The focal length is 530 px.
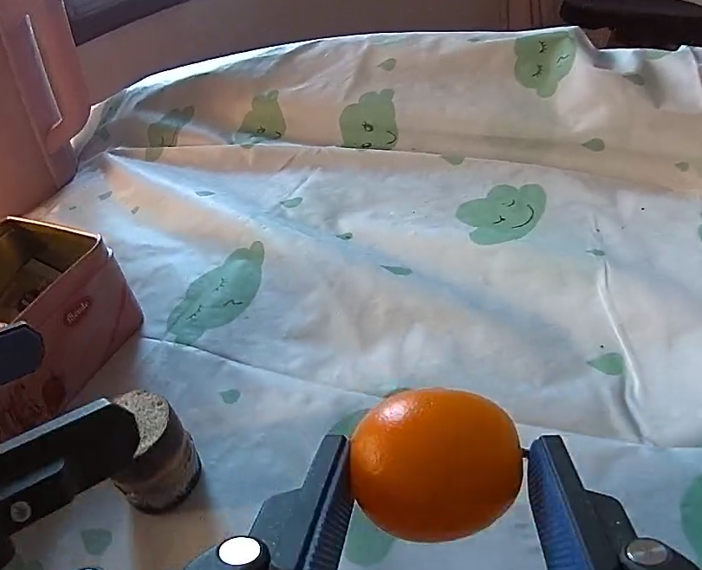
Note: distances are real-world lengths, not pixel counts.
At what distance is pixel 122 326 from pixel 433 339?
15.0 cm

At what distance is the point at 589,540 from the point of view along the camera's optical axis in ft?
0.239

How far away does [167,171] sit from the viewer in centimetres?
38.9

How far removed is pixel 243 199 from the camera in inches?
12.77

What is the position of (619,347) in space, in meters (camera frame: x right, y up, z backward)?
(0.098, -0.023, -0.176)

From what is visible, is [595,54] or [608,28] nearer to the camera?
[595,54]

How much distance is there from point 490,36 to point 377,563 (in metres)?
0.336

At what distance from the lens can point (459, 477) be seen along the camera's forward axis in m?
0.099

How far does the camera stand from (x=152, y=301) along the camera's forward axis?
265 millimetres

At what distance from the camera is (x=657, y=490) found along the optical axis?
0.129 meters

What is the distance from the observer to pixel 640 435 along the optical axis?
14.6 cm

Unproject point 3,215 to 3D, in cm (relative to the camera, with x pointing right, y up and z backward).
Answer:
(-33.6, 6.9, -42.9)

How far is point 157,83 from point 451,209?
334 mm

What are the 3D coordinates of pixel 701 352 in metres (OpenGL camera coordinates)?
(0.125, -0.023, -0.160)

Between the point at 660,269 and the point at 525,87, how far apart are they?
163 millimetres

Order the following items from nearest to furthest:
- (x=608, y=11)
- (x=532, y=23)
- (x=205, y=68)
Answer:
(x=205, y=68) < (x=608, y=11) < (x=532, y=23)

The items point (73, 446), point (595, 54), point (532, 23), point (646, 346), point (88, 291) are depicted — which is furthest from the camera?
point (532, 23)

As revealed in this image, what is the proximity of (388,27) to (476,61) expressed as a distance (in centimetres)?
151.3

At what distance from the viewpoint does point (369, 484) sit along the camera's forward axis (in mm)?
105

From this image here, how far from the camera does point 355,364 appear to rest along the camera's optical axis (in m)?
0.201

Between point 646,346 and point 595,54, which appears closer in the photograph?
point 646,346

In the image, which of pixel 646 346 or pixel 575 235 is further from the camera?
pixel 575 235

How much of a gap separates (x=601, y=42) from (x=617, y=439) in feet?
6.694
